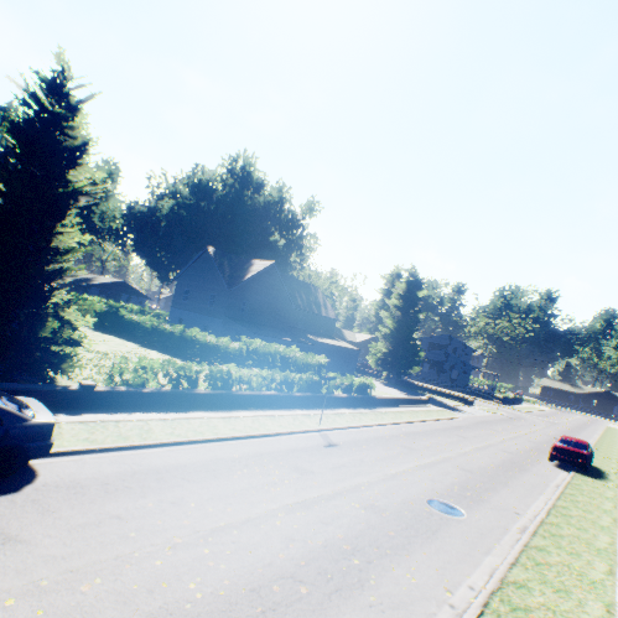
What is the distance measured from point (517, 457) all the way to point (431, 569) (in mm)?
16783

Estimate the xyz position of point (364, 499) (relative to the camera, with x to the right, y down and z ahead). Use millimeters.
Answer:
(1591, 5444, 10858)

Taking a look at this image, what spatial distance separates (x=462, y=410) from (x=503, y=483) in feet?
79.4

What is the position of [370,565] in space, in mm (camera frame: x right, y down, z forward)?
(1251, 5170, 7585)

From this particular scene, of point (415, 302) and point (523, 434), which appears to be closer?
point (523, 434)

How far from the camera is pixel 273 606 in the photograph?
19.2 feet

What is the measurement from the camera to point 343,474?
12528 mm

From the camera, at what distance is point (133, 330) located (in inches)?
1452

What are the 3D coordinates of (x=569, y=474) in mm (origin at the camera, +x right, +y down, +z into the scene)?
(13387, 8590, 19738)

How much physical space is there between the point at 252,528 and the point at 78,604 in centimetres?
356

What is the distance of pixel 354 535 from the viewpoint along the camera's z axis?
8646 millimetres

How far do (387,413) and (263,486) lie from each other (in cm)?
1764

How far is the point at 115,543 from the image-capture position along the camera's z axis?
654cm

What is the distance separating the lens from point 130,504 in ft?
25.9

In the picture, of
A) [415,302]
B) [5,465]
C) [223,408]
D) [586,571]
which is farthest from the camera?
[415,302]

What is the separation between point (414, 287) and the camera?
53106mm

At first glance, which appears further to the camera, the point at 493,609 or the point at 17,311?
the point at 17,311

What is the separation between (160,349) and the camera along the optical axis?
3338cm

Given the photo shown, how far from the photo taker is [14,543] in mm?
6007

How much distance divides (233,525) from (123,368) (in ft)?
29.2

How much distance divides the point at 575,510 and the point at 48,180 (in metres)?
21.0

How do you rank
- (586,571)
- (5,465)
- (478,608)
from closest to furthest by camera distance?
(478,608) → (5,465) → (586,571)
